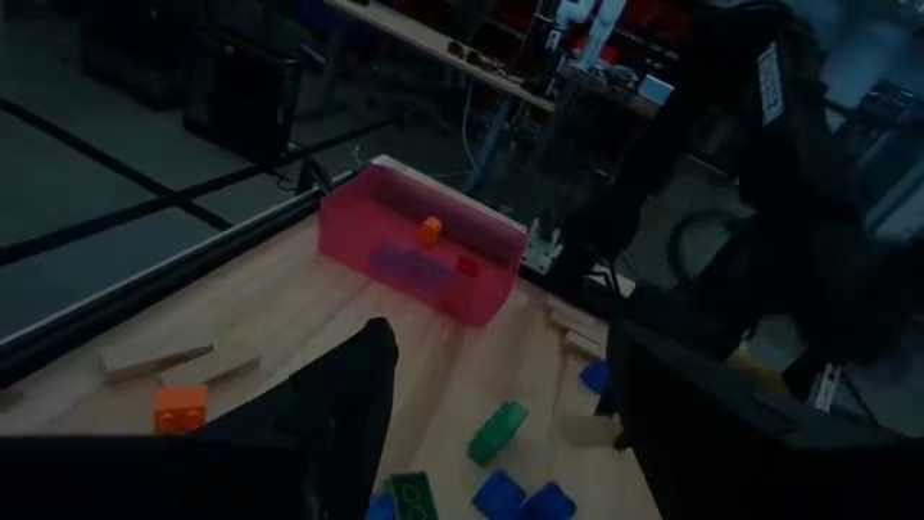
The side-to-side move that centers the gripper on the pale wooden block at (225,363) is 21.2 cm to the left.
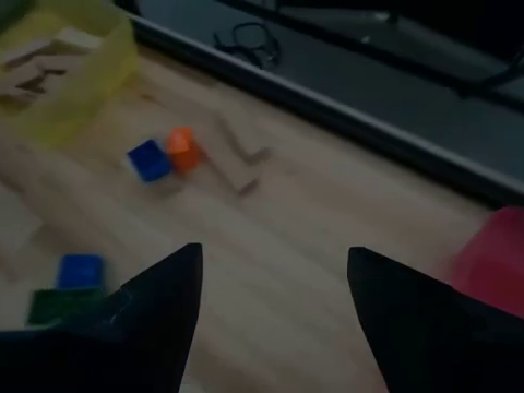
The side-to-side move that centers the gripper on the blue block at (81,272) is 16.2 cm to the left.
